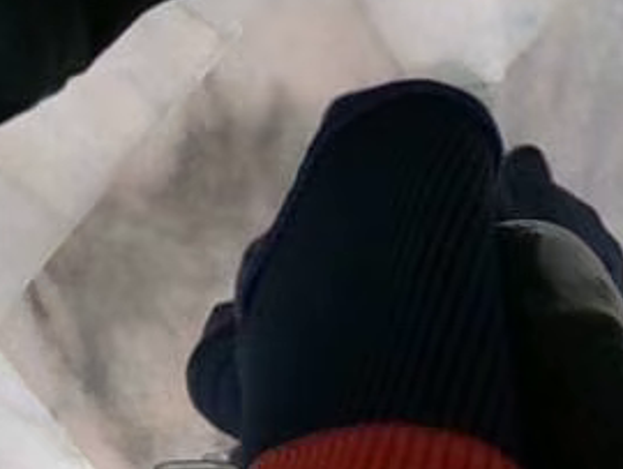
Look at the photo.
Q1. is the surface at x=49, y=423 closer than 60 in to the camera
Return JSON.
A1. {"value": true}

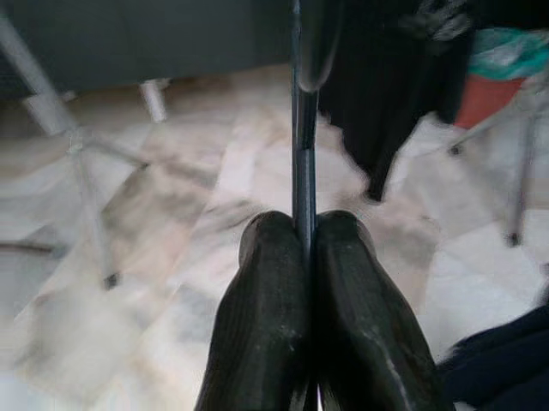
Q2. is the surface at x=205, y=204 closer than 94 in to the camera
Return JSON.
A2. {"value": true}

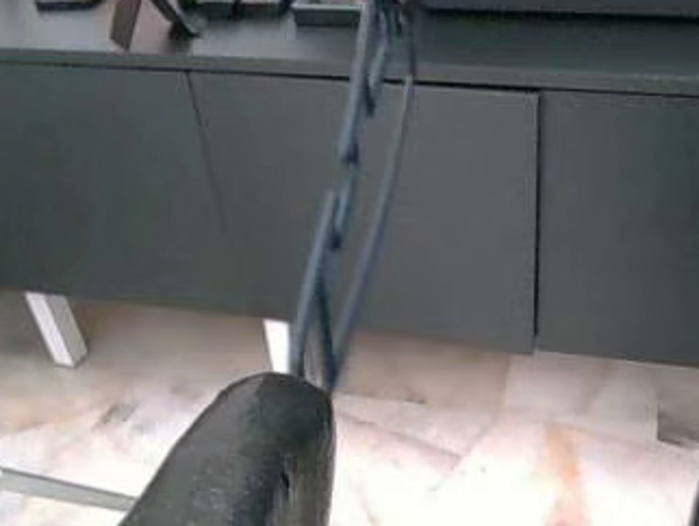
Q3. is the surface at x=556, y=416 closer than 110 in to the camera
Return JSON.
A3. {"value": true}

